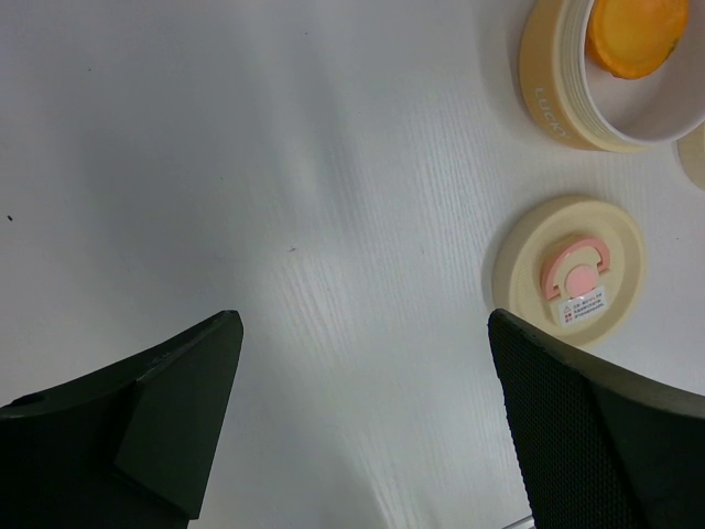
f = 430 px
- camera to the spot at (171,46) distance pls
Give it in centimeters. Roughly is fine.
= 22
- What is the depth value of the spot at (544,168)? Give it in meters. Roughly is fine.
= 0.29
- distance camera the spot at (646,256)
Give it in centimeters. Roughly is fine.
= 32
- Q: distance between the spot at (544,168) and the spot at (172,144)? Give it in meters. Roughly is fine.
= 0.24
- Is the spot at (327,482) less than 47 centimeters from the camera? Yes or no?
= Yes.
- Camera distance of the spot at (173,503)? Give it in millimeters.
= 99
